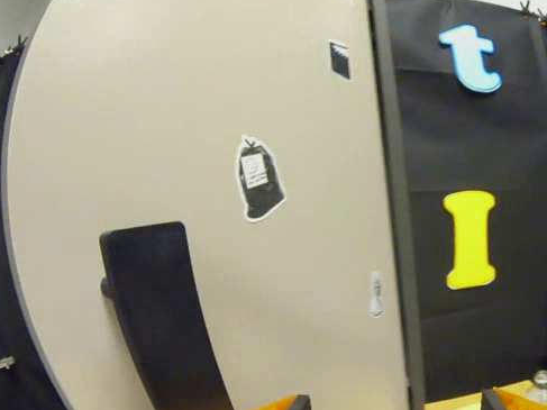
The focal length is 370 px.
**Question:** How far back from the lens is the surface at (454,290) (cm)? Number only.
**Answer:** 78.3

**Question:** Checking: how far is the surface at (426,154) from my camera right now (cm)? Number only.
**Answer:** 79.5

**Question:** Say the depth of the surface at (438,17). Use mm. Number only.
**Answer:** 784

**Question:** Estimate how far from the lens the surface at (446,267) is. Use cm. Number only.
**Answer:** 78.8

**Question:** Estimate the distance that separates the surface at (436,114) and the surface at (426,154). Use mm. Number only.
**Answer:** 119

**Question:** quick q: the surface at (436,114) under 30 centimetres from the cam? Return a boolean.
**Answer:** False

